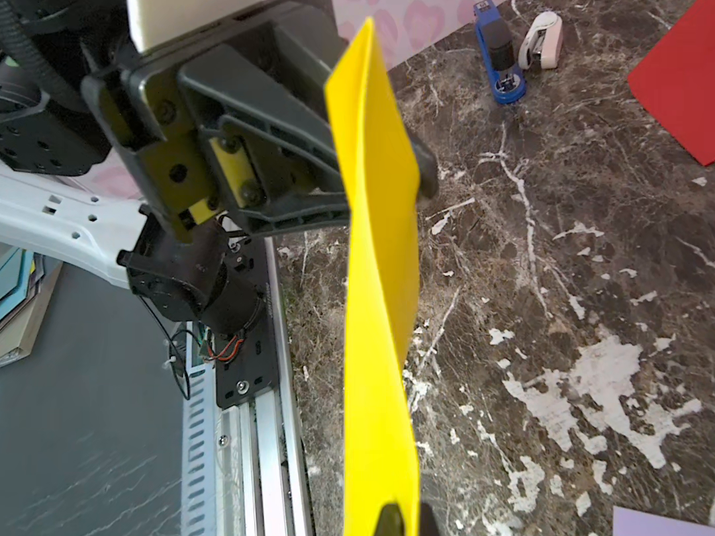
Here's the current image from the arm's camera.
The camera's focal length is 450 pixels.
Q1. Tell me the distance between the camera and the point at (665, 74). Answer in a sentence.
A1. The estimated depth of the point at (665, 74) from the camera is 0.416 m.

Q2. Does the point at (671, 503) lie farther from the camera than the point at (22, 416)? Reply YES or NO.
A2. NO.

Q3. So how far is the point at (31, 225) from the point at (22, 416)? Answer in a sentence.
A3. Measured point to point, the point at (31, 225) and the point at (22, 416) are 0.358 m apart.

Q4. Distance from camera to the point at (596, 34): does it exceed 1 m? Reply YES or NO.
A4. NO.

